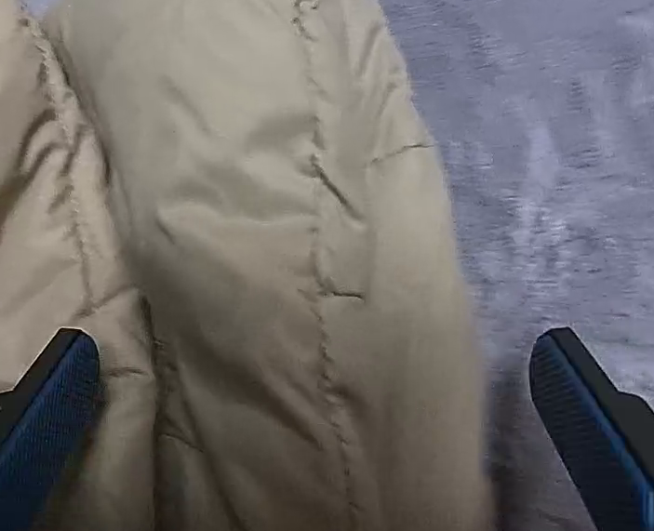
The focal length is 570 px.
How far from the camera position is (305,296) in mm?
102

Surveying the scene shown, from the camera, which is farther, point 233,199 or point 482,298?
point 482,298

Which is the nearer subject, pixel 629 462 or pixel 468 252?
pixel 629 462

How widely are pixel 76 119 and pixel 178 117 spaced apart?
3.7cm

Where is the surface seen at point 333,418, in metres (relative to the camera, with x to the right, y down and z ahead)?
(0.001, 0.028, 0.105)

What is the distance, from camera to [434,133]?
0.453ft

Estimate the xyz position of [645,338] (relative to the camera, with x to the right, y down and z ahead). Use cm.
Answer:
(7.1, 1.8, 11.6)

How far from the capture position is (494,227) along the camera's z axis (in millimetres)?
133

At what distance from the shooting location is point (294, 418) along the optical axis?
10.6cm

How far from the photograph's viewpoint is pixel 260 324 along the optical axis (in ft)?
0.341

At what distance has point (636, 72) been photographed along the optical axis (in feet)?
0.356

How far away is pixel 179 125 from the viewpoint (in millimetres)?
104

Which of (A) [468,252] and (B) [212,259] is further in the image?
(A) [468,252]

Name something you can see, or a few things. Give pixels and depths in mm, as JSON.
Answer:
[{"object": "jacket", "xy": [216, 214], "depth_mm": 104}]

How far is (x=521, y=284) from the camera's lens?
5.19 inches

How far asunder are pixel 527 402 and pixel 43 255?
4.70 inches

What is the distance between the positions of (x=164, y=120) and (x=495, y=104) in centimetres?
7.6
